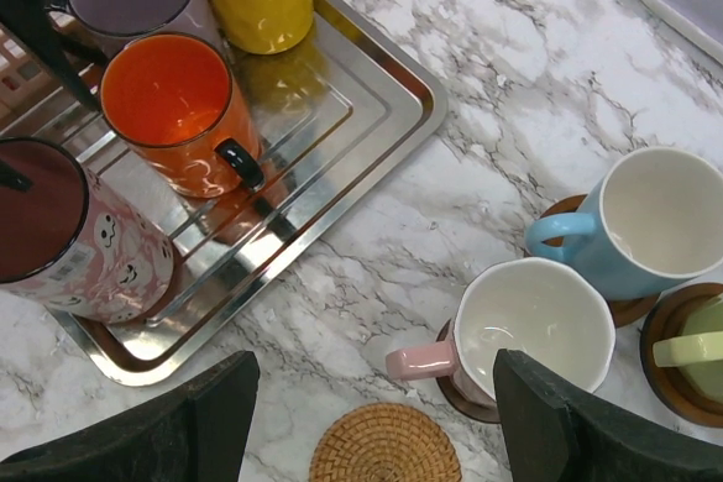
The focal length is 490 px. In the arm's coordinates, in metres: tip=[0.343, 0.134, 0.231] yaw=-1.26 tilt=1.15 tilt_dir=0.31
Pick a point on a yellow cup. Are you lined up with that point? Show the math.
Yellow cup: pixel (260, 25)
Where the gripper would land if it went straight down: (378, 402)
Error right in the picture ≈ -0.095 m
Error up in the picture ≈ 0.292 m
Picture right, in the arm's axes = (cos(yaw), sin(yaw)) = (cos(-1.26), sin(-1.26)) = (0.306, -0.952)
Picture up, in the arm's axes = (-sin(yaw), cos(yaw)) = (0.952, 0.306)
Move = error right × picture right + error up × picture up = -0.095 × (0.306, -0.952) + 0.292 × (0.952, 0.306) = (0.249, 0.180) m
New position = tip + move = (0.343, 0.134) + (0.249, 0.180) = (0.592, 0.314) m
Length of the move = √(0.249² + 0.180²) = 0.307 m
Lined up (within 0.02 m)? 0.307 ≥ 0.02, so no
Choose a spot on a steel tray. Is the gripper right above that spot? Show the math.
Steel tray: pixel (341, 104)
Where the gripper would land if it went straight down: (378, 402)
Error right in the picture ≈ -0.032 m
Error up in the picture ≈ 0.249 m
Picture right, in the arm's axes = (cos(yaw), sin(yaw)) = (cos(-1.26), sin(-1.26)) = (0.306, -0.952)
Picture up, in the arm's axes = (-sin(yaw), cos(yaw)) = (0.952, 0.306)
Move = error right × picture right + error up × picture up = -0.032 × (0.306, -0.952) + 0.249 × (0.952, 0.306) = (0.227, 0.107) m
New position = tip + move = (0.343, 0.134) + (0.227, 0.107) = (0.570, 0.241) m
Length of the move = √(0.227² + 0.107²) = 0.251 m
Lined up (within 0.02 m)? 0.251 ≥ 0.02, so no
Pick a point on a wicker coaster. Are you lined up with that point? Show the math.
Wicker coaster: pixel (386, 470)
Where the gripper would land if it went straight down: (378, 402)
Error right in the picture ≈ 0.006 m
Error up in the picture ≈ -0.047 m
Picture right, in the arm's axes = (cos(yaw), sin(yaw)) = (cos(-1.26), sin(-1.26)) = (0.306, -0.952)
Picture up, in the arm's axes = (-sin(yaw), cos(yaw)) = (0.952, 0.306)
Move = error right × picture right + error up × picture up = 0.006 × (0.306, -0.952) + (-0.047) × (0.952, 0.306) = (-0.043, -0.020) m
New position = tip + move = (0.343, 0.134) + (-0.043, -0.020) = (0.300, 0.114) m
Length of the move = √((-0.043)² + (-0.020)²) = 0.047 m
Lined up (within 0.02 m)? 0.047 ≥ 0.02, so no
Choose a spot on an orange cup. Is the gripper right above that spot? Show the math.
Orange cup: pixel (171, 95)
Where the gripper would land if it went straight down: (378, 402)
Error right in the picture ≈ -0.159 m
Error up in the picture ≈ 0.228 m
Picture right, in the arm's axes = (cos(yaw), sin(yaw)) = (cos(-1.26), sin(-1.26)) = (0.306, -0.952)
Picture up, in the arm's axes = (-sin(yaw), cos(yaw)) = (0.952, 0.306)
Move = error right × picture right + error up × picture up = -0.159 × (0.306, -0.952) + 0.228 × (0.952, 0.306) = (0.168, 0.221) m
New position = tip + move = (0.343, 0.134) + (0.168, 0.221) = (0.511, 0.355) m
Length of the move = √(0.168² + 0.221²) = 0.278 m
Lined up (within 0.02 m)? 0.278 ≥ 0.02, so no
